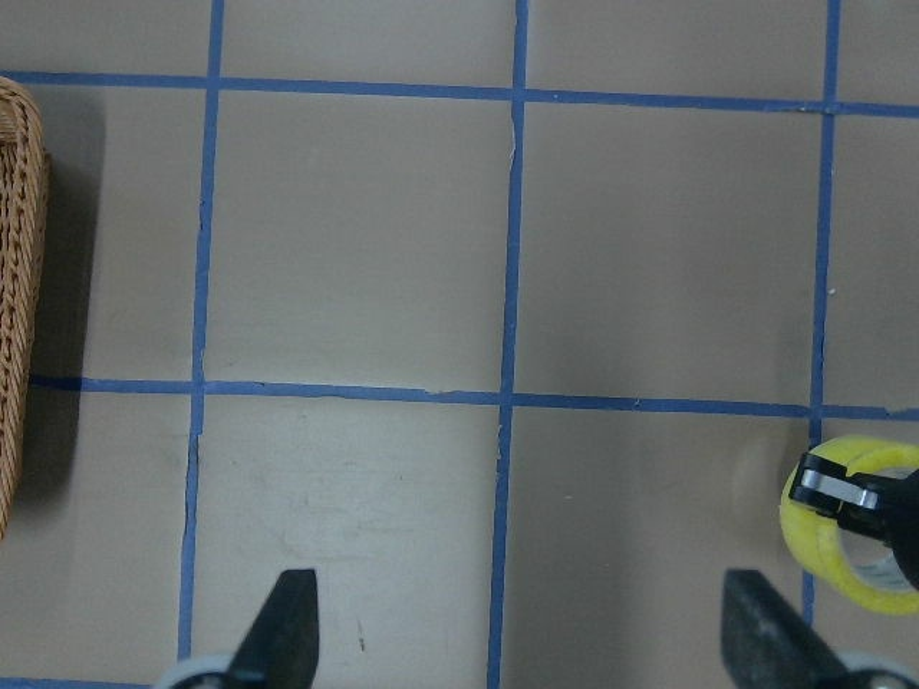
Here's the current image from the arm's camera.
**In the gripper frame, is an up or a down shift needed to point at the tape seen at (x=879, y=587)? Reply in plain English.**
For pointing at the tape seen at (x=879, y=587), the required vertical shift in gripper coordinates is down.

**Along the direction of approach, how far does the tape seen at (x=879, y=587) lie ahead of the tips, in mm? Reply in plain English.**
For the fingertips to be even with the tape seen at (x=879, y=587), the arm must advance 229 millimeters.

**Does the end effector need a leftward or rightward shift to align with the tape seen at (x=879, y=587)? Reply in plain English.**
In this image, the tape seen at (x=879, y=587) sits on the gripper's right.

